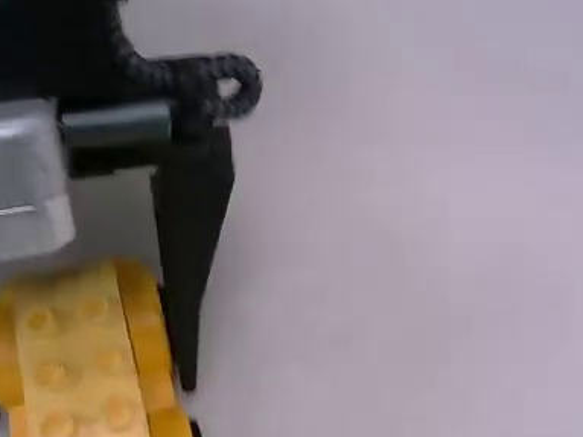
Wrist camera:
**Question:** What distance separates the yellow car at [84, 419] from the camera?
**Answer:** 157 millimeters

**Question:** Checking: how far is the yellow car at [84, 419] from the surface at [61, 149]?
**Answer:** 75 millimeters

**Question:** Say which is nearer to the lens: the surface at [60, 19] or the surface at [369, 399].
**Answer:** the surface at [60, 19]

**Question:** how far between the surface at [375, 197] and the surface at [60, 19]
**Answer:** 156 millimeters

**Question:** distance from camera to the surface at [512, 204]?
**Answer:** 262 millimeters

**Question:** So how far away from us is the surface at [314, 113] in this picture?
**Answer:** 271 millimeters

**Question:** What depth does the camera see the surface at [61, 149] at?
**Answer:** 129 millimeters

